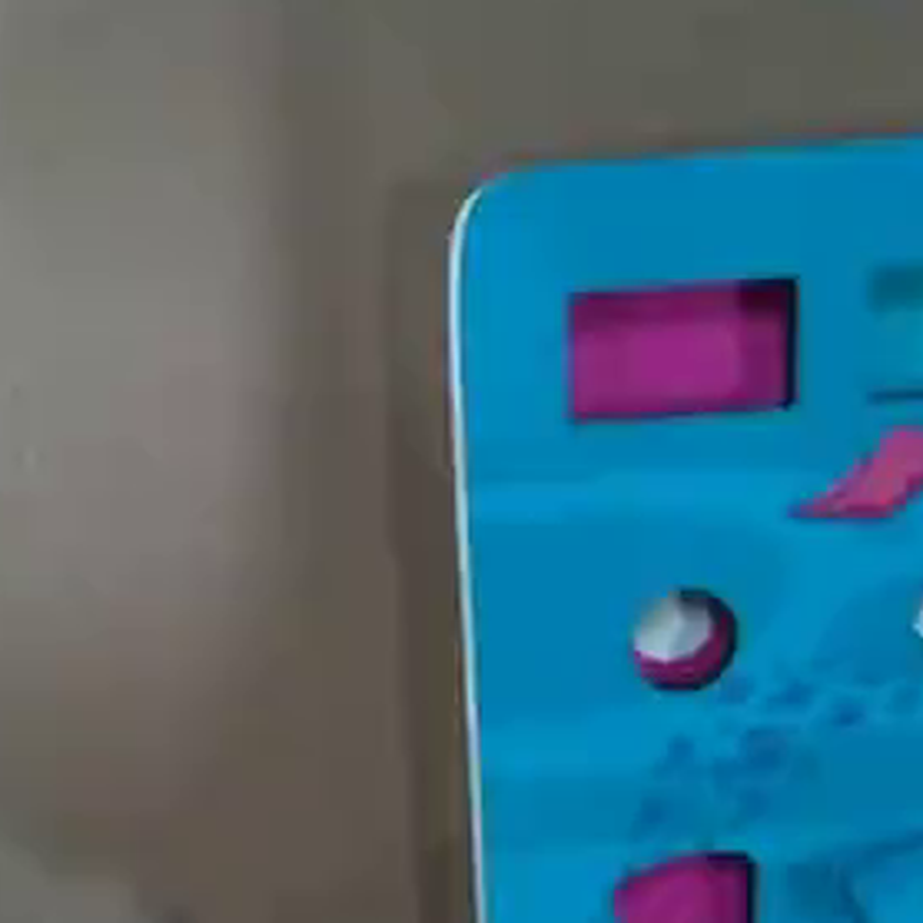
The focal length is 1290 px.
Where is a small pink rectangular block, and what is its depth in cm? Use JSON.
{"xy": [655, 350], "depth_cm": 14.3}
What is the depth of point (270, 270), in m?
0.144
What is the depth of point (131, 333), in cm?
14.5
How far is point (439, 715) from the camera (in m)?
0.156
